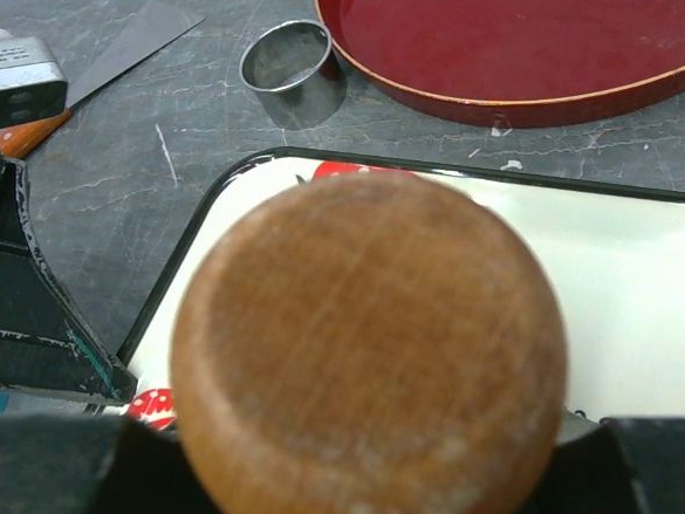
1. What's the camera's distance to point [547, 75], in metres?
0.272 m
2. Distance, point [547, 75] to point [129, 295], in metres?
0.268 m
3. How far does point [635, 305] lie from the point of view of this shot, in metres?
0.198 m
